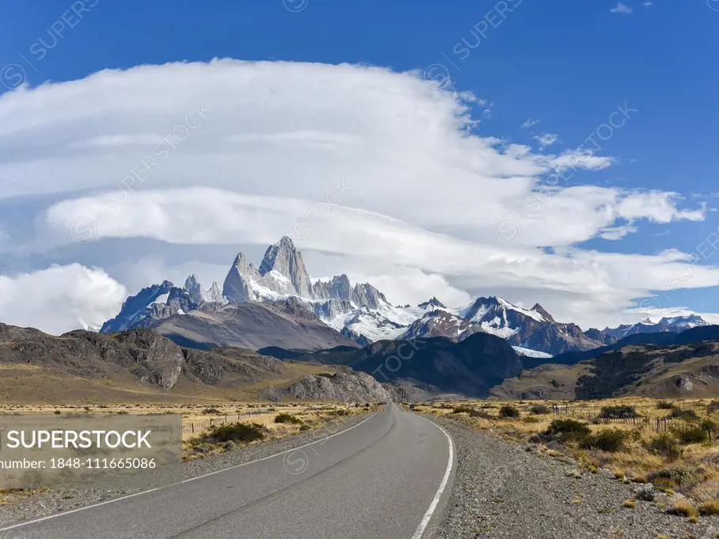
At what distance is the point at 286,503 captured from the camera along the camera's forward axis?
14082 mm

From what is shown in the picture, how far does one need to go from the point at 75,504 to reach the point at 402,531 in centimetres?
841

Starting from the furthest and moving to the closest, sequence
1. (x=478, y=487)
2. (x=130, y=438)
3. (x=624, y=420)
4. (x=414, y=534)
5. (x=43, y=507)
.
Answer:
(x=624, y=420) → (x=130, y=438) → (x=478, y=487) → (x=43, y=507) → (x=414, y=534)

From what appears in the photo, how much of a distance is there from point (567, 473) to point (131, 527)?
14991 mm

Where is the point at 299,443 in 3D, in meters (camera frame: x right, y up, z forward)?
(-3.21, -9.37, 32.22)

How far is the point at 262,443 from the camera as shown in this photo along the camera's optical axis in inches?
1303

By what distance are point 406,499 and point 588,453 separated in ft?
51.2

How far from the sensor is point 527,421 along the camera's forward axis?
173ft

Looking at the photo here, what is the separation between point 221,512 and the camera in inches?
506

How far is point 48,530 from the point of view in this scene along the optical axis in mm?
11566

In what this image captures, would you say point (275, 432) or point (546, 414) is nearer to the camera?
point (275, 432)

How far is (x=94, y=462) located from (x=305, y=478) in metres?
10.5

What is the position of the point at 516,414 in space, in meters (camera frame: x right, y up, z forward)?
(16.38, -15.20, 62.61)

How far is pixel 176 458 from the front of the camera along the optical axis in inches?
994

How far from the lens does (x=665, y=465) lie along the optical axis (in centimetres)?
2157

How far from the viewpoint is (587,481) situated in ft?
63.0

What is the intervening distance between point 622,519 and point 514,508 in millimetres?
2371

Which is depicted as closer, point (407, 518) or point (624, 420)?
point (407, 518)

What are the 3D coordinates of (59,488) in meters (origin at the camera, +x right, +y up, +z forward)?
(-9.00, -6.58, 17.90)

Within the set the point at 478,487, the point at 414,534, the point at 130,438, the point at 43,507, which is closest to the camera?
the point at 414,534

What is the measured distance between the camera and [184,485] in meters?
17.0

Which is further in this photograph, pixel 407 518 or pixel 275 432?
pixel 275 432

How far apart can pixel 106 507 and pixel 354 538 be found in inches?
253
